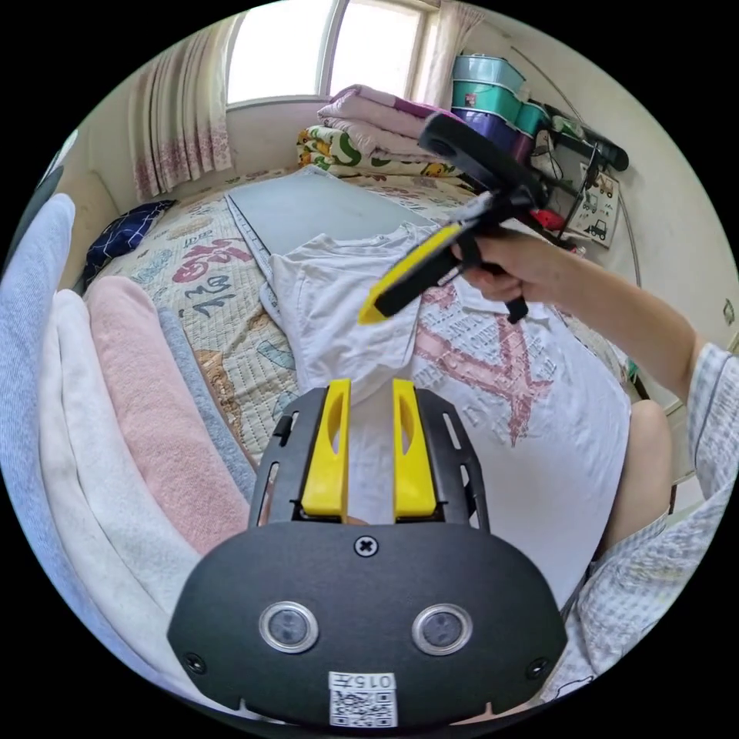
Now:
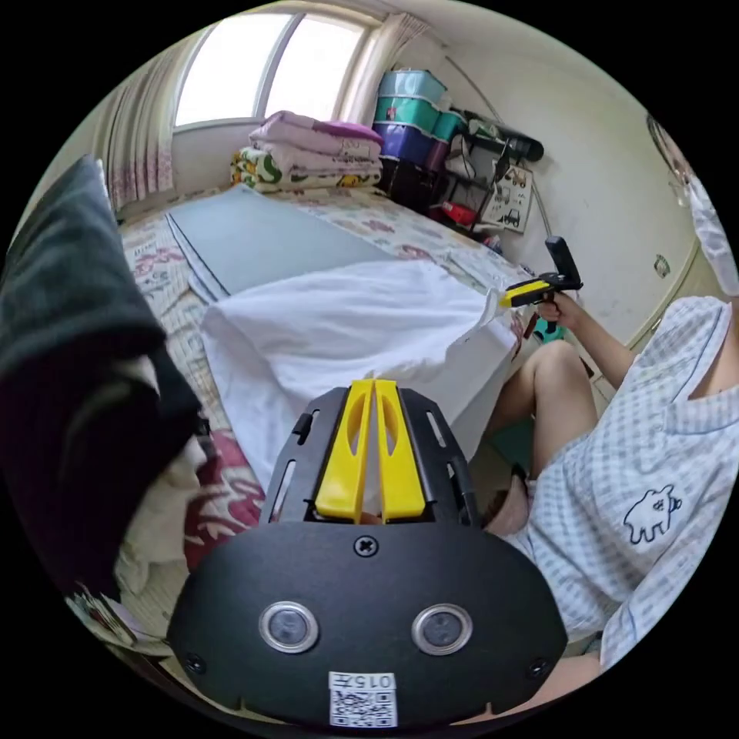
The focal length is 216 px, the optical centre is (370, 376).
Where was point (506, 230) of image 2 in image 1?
[592, 242]
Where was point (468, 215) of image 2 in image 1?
[556, 221]
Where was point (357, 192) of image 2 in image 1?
[443, 183]
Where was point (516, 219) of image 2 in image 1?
[603, 232]
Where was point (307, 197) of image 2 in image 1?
[390, 184]
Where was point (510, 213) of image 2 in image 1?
[597, 224]
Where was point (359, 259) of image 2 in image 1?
hidden
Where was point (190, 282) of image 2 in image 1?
[261, 298]
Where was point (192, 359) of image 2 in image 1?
hidden
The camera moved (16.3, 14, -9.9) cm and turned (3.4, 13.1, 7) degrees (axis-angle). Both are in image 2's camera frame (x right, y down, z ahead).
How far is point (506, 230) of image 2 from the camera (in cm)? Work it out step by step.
Match in image 1: (592, 242)
Lens distortion: too large to triangulate
Estimated depth: about 169.4 cm
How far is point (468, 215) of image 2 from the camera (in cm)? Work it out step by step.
Match in image 1: (556, 221)
Lens distortion: too large to triangulate
Estimated depth: about 163.6 cm
